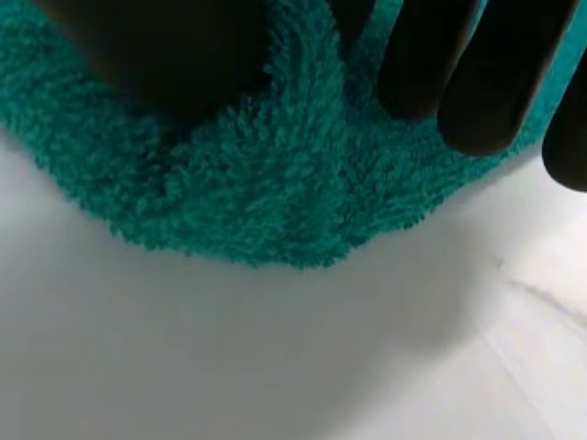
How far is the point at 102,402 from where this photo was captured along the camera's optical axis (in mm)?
104

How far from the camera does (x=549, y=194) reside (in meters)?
0.20

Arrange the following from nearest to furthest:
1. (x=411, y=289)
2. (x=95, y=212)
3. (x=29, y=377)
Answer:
(x=29, y=377), (x=95, y=212), (x=411, y=289)

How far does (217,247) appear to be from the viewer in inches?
4.99

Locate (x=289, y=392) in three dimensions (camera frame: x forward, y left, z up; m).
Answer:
(0.118, 0.000, -0.030)

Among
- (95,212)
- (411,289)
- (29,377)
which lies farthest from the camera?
(411,289)

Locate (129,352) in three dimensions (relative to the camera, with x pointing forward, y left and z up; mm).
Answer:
(110, 26, -21)

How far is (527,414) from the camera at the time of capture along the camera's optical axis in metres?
0.14

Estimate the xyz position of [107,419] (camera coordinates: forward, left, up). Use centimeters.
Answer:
(10.2, 2.7, -2.9)

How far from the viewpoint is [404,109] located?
140 mm

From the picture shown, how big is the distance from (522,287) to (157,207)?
0.10 metres

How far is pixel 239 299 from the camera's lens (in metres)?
0.12

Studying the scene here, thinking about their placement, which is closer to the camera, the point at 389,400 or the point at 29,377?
the point at 29,377

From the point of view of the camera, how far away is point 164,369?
0.363 ft

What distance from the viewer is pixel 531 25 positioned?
115 mm

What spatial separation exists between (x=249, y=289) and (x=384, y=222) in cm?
4.1

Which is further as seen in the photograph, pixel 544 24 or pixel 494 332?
pixel 494 332

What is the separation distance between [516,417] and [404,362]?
0.03 metres

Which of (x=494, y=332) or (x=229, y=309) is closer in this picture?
(x=229, y=309)

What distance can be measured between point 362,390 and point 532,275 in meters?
0.07

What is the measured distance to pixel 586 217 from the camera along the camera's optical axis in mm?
206

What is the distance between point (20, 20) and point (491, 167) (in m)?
0.13

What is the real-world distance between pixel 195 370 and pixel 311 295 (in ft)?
0.10
